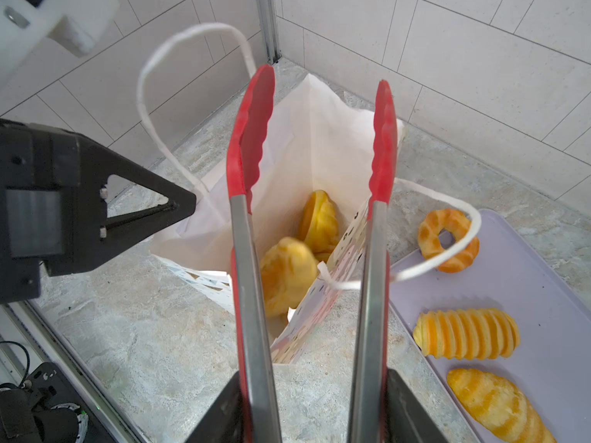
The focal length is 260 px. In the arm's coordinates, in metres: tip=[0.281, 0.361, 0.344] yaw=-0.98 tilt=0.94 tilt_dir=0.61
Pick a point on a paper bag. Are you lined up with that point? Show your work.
Paper bag: at (318, 147)
Where the gripper would land if it went straight down: (317, 382)
Gap right in the picture ≈ 0.004 m
Gap up in the picture ≈ 0.227 m
Picture right, in the arm's axes = (cos(yaw), sin(yaw)) = (cos(-0.98), sin(-0.98)) = (0.557, -0.830)
Picture up, in the arm's axes = (-sin(yaw), cos(yaw)) = (0.830, 0.557)
Move = gap right × picture right + gap up × picture up = 0.004 × (0.557, -0.830) + 0.227 × (0.830, 0.557) = (0.191, 0.123) m
Goal = tip + move = (0.281, 0.361) + (0.191, 0.123) = (0.472, 0.484) m
Length of the move = √(0.191² + 0.123²) = 0.227 m
Lined up (within 0.02 m)? 0.227 ≥ 0.02, so no
